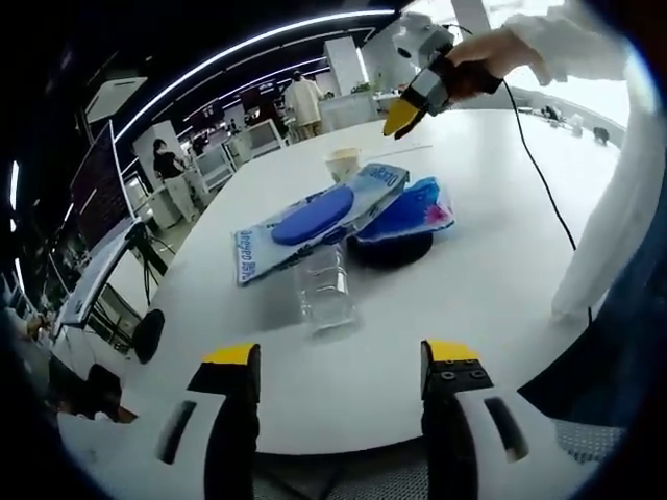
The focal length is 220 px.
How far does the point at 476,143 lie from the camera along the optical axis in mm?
498

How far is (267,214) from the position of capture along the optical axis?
456 mm

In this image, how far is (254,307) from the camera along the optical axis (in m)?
0.259

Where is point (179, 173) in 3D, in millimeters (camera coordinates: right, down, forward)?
(-2526, -1170, 2627)

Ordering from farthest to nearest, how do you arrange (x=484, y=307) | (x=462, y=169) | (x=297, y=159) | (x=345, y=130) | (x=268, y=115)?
(x=268, y=115), (x=345, y=130), (x=297, y=159), (x=462, y=169), (x=484, y=307)

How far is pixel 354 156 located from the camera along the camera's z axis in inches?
13.94

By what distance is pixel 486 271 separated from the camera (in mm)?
207

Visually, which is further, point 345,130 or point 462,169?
point 345,130

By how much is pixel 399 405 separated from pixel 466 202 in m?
0.302

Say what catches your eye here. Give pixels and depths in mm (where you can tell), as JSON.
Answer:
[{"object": "white pack", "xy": [318, 217], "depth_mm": 237}, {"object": "blue pack", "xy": [422, 214], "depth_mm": 276}, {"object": "paper cup", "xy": [344, 165], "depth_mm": 362}, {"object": "glass", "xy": [325, 290]}]

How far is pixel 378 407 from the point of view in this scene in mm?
141

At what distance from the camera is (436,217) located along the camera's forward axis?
26.9 cm

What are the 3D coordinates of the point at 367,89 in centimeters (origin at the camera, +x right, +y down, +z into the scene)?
(44.3, -266.4, 297.5)

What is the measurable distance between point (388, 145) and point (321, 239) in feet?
1.760

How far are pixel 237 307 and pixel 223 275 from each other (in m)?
0.093

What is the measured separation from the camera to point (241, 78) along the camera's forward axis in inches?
155.19

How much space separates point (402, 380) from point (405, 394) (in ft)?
0.042

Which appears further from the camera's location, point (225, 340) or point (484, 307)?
point (225, 340)
